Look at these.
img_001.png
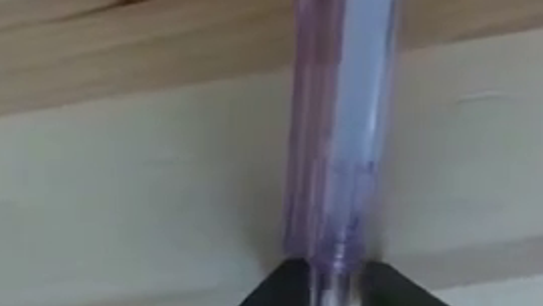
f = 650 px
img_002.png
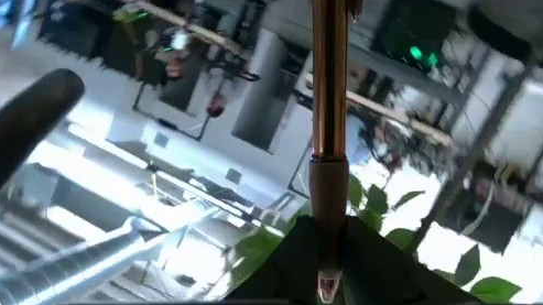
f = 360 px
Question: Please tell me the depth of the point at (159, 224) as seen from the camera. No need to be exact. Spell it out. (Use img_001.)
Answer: One hundred two millimetres

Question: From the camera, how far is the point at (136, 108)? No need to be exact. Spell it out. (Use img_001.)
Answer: Ninety-three millimetres

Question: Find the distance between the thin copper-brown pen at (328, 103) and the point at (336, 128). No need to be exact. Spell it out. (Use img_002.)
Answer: Seven millimetres

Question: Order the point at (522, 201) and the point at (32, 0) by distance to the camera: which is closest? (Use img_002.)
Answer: The point at (522, 201)

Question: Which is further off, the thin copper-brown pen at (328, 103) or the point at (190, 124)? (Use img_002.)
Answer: The point at (190, 124)

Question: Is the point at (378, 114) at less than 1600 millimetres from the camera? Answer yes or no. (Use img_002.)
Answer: No

